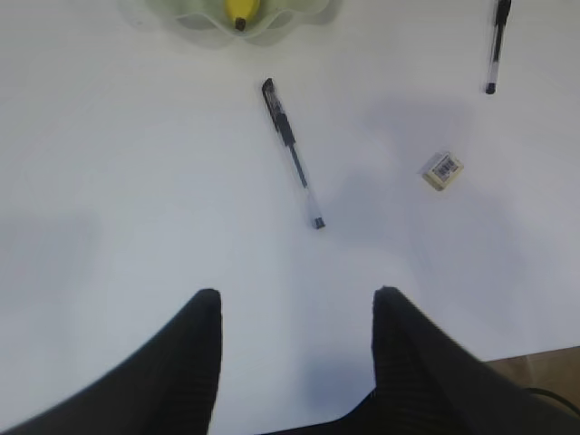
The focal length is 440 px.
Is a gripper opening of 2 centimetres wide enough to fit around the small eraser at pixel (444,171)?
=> No
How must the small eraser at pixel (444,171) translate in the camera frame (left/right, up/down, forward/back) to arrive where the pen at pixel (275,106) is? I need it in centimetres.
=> left 15.9, then up 6.2, then forward 0.1
